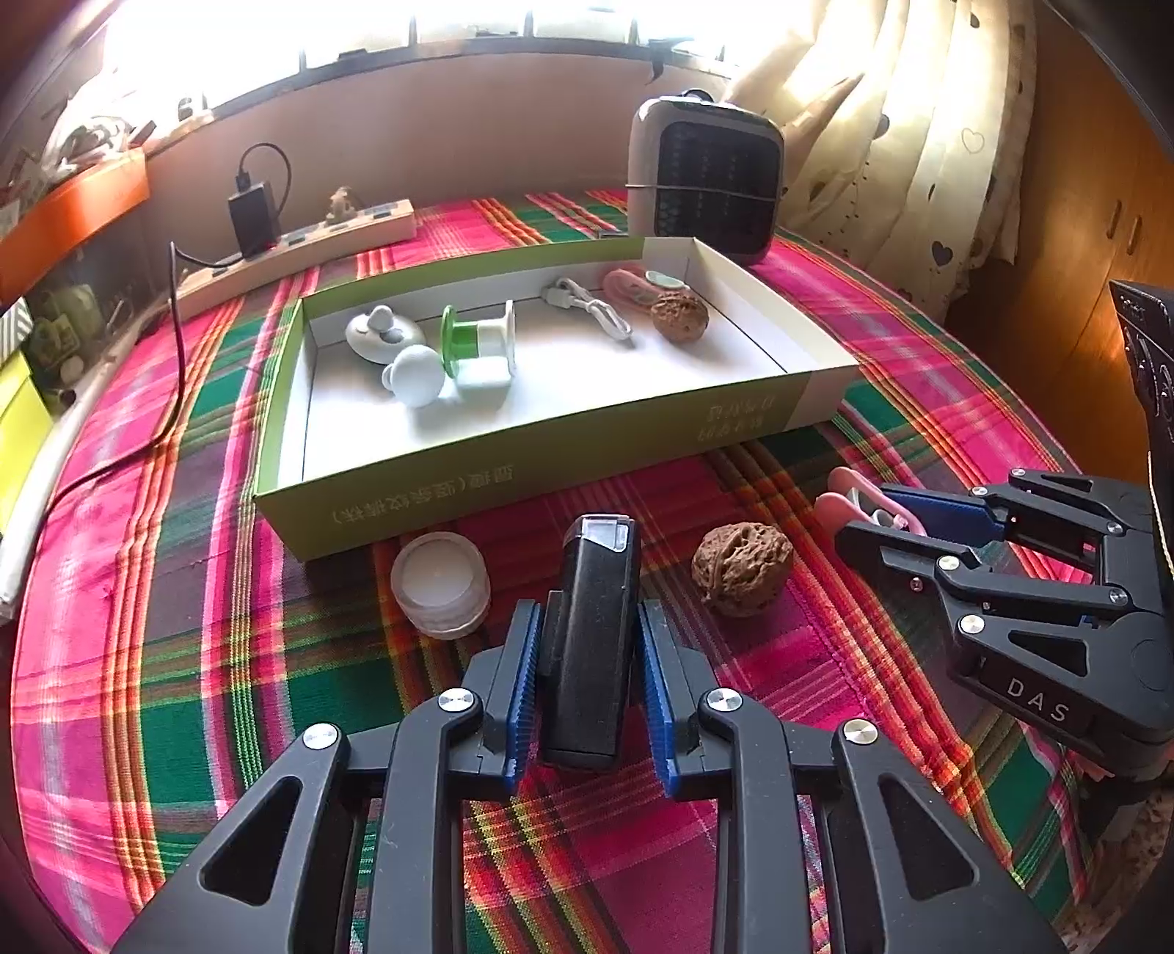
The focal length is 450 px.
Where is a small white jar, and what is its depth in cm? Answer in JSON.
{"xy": [441, 584], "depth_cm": 11.4}
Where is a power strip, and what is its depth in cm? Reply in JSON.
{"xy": [309, 243], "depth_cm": 29.0}
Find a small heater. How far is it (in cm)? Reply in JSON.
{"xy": [705, 180], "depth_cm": 24.8}
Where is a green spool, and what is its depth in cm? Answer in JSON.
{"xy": [478, 342], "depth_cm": 17.9}
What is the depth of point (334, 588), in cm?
12.9
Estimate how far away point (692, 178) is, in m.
0.25
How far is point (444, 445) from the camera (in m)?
0.12
